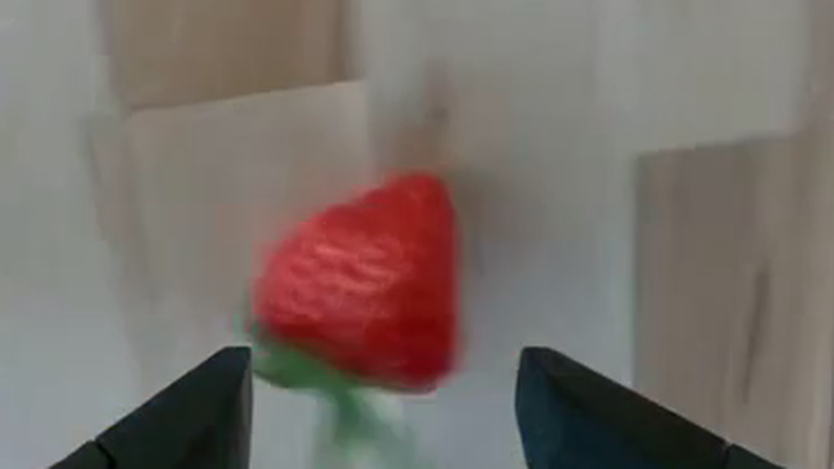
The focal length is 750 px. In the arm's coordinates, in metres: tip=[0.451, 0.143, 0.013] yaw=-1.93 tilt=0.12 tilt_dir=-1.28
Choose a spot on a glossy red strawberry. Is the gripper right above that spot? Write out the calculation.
Glossy red strawberry: at (366, 285)
Where the gripper would land: (399, 384)
Offset right in the picture ~ -0.005 m
Offset up in the picture ~ 0.015 m
Picture right, in the arm's axes = (cos(yaw), sin(yaw)) = (cos(-1.93), sin(-1.93)) = (-0.352, -0.936)
Picture up, in the arm's axes = (-sin(yaw), cos(yaw)) = (0.936, -0.352)
Move = offset right * picture right + offset up * picture up = -0.005 * (-0.352, -0.936) + 0.015 * (0.936, -0.352) = (0.016, -0.001) m
Target = tip + move = (0.451, 0.143) + (0.016, -0.001) = (0.467, 0.142) m
Distance to move = sqrt(0.016**2 + (-0.001)**2) = 0.016 m
Lined up (within 0.02 m)? 0.016 < 0.02, so yes
